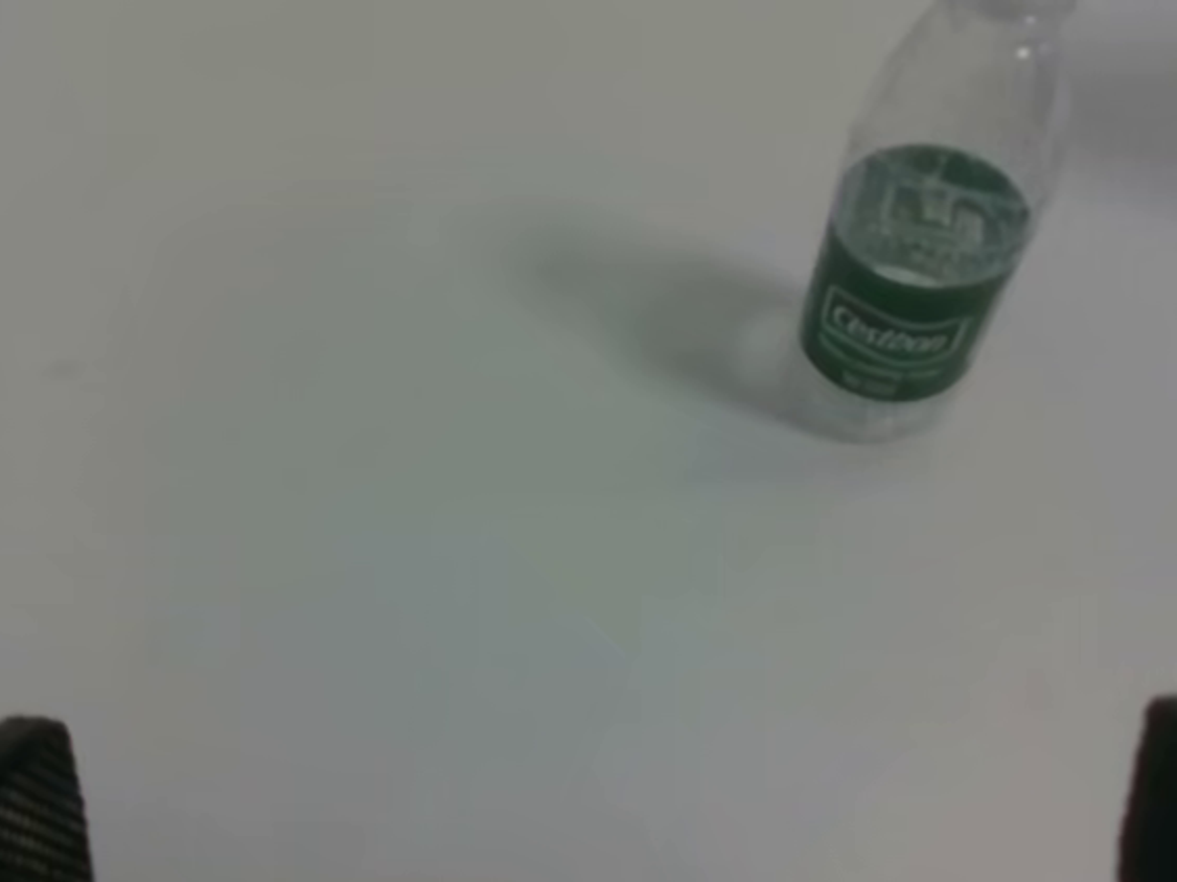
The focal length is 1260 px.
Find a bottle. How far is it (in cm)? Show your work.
Position in the image: (956, 151)
Endpoints: (839, 186), (1029, 239)
Size in the image = √((1029 - 839)² + (239 - 186)²) = 197 px
Actual size ≈ 5.4 cm
Distance from the camera = focal length · actual size / size in the image = 1260 · 5.4 / 197 = 34.5 cm
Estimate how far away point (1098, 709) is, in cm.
36.9
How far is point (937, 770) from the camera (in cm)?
35.6
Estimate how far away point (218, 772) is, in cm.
35.0
